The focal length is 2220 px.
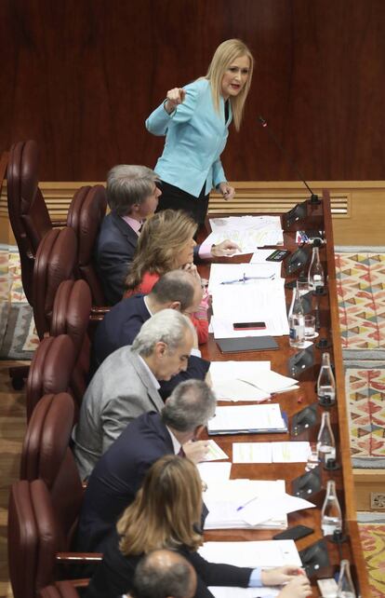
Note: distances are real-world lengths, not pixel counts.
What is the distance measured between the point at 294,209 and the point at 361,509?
60.0 inches

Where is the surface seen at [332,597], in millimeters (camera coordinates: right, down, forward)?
(353, 751, 5582)

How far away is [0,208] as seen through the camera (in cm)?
1057

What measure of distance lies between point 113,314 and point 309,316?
3.19ft

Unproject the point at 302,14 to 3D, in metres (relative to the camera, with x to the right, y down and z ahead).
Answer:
(0.65, -1.69, 13.16)

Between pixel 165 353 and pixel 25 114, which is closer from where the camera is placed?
pixel 165 353

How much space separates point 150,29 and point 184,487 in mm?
8062

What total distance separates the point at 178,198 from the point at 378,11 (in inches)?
119

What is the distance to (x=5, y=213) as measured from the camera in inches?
433

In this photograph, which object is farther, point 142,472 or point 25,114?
point 25,114

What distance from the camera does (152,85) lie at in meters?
13.4

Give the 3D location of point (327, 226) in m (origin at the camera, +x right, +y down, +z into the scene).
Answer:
(0.62, -0.33, 10.09)

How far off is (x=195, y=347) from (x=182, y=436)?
166 cm

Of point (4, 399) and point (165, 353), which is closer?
point (165, 353)

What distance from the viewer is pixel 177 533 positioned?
540 centimetres

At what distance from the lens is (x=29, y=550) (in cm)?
545

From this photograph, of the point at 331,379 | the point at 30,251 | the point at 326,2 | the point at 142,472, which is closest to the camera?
the point at 142,472

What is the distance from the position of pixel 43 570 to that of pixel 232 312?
3.43 metres

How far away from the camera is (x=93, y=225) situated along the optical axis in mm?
9297

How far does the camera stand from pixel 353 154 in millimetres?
13719

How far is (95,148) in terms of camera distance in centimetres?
1372

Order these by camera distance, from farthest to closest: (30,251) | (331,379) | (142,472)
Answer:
(30,251) → (331,379) → (142,472)

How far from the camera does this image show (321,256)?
974 centimetres
